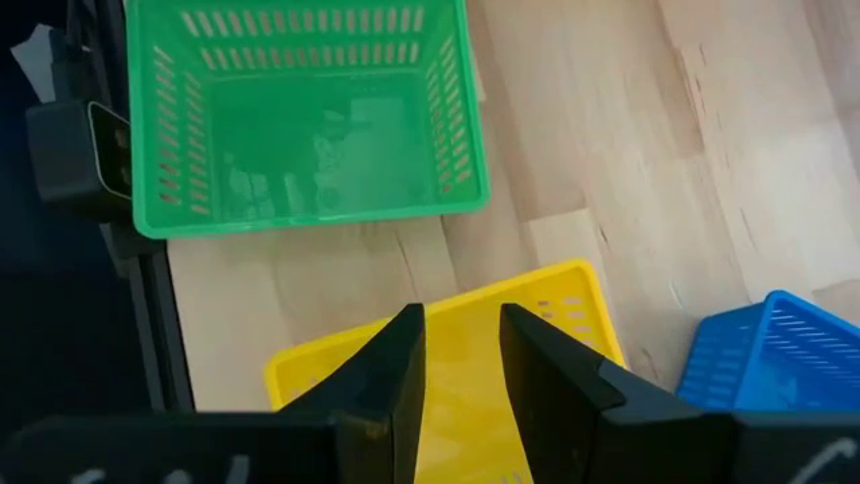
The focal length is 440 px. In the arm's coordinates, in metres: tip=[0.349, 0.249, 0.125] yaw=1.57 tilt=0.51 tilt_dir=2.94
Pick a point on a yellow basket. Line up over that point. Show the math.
Yellow basket: at (444, 390)
Spot straight below the gripper: (420, 312)
Offset right in the image ≈ 0.013 m
Offset up in the image ≈ -0.042 m
Image right, in the arm's axes = (cos(yaw), sin(yaw)) = (cos(1.57), sin(1.57)) = (0.001, 1.000)
Image up, in the arm's axes = (-sin(yaw), cos(yaw)) = (-1.000, 0.001)
Move = offset right · image right + offset up · image up = 0.013 · (0.001, 1.000) + (-0.042) · (-1.000, 0.001) = (0.042, 0.013) m
New position = tip + move = (0.349, 0.249) + (0.042, 0.013) = (0.391, 0.262) m
Distance to move = √(0.042² + 0.013²) = 0.044 m
Lined up before moving (within 0.02 m)? 0.044 ≥ 0.02, so no
